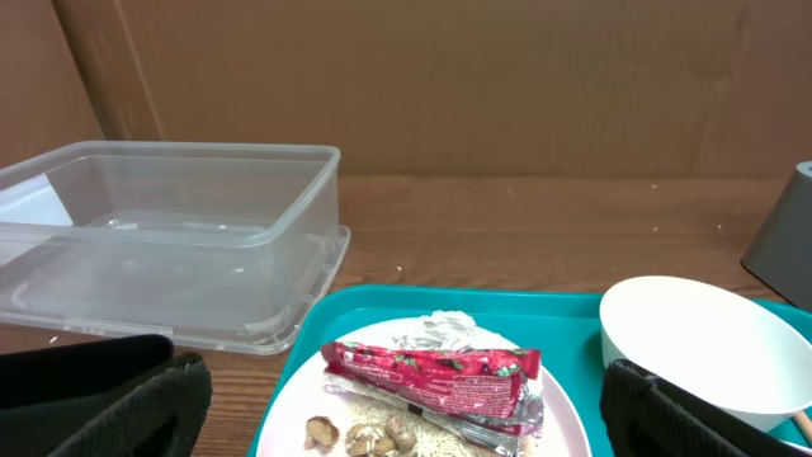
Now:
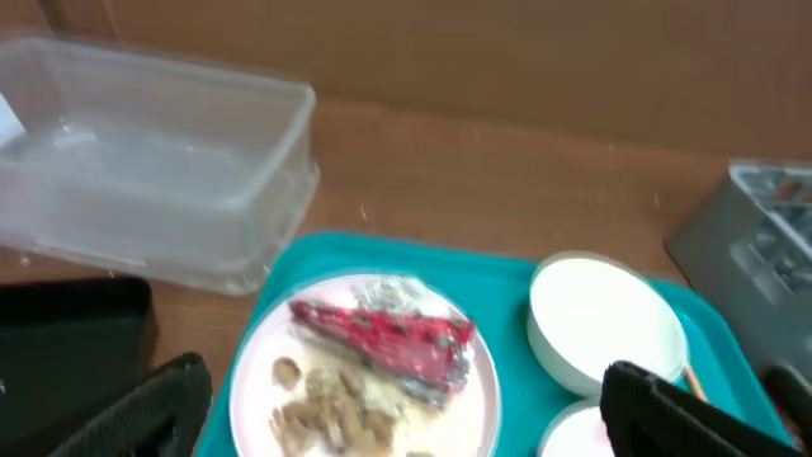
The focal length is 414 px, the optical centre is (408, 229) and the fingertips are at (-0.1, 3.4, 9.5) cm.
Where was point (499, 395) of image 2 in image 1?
[587, 442]
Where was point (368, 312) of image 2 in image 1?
[411, 350]
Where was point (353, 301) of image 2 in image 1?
[393, 344]
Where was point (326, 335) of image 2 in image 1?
[365, 382]
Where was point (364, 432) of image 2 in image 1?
out of view
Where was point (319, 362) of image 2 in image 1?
[359, 418]
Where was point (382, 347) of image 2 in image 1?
[431, 385]
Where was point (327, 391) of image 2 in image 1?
[371, 448]
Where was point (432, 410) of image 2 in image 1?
out of view
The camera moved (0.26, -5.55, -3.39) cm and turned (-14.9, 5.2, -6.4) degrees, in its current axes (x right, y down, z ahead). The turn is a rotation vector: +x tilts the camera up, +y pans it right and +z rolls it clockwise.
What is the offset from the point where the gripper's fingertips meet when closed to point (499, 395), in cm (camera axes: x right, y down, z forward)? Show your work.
Match in image 1: (587, 442)
Lens distortion: small
Corrected for the turn = (587, 442) rotated by (14.9, -5.2, 6.4) degrees = (514, 329)
Parallax in y = 329 - 395 = -66 px
Pixels from centre = 329 - 229 = 100 px
Depth = (focal length * move down - pixels from centre * move ahead) / parallax = (414 * (-5.55) - 100 * (-3.39)) / (-66) = (-2297.7 - (-339)) / (-66) = -1958.7 / (-66) = 29.7 cm
Right of the camera = (x - centre x) * depth / focal length = (499 - 408) * 29.7 / 414 = 6.5 cm
Down from the camera = (y - centre y) * depth / focal length = (395 - 229) * 29.7 / 414 = 11.9 cm
Offset = (right, down, depth) - fingertips = (6.5, 11.9, 29.7) - (-0.1, 3.4, 9.5) = (6.6, 8.5, 20.2) cm
Between the fingers? no
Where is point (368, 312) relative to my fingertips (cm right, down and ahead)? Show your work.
Match in image 1: (411, 350)
Lens distortion: small
Corrected for the turn = (411, 350) rotated by (14.9, -5.2, 6.4) degrees = (367, 237)
Parallax in y = 237 - 312 = -75 px
Pixels from centre = 237 - 229 = 8 px
Depth = (focal length * move down - pixels from centre * move ahead) / parallax = (414 * (-5.55) - 8 * (-3.39)) / (-75) = (-2297.7 - (-27.12)) / (-75) = -2270.58 / (-75) = 30.3 cm
Right of the camera = (x - centre x) * depth / focal length = (368 - 408) * 30.3 / 414 = -2.9 cm
Down from the camera = (y - centre y) * depth / focal length = (312 - 229) * 30.3 / 414 = 6.1 cm
Offset = (right, down, depth) - fingertips = (-2.9, 6.1, 30.3) - (-0.1, 3.4, 9.5) = (-2.8, 2.7, 20.8) cm
Between the fingers? no
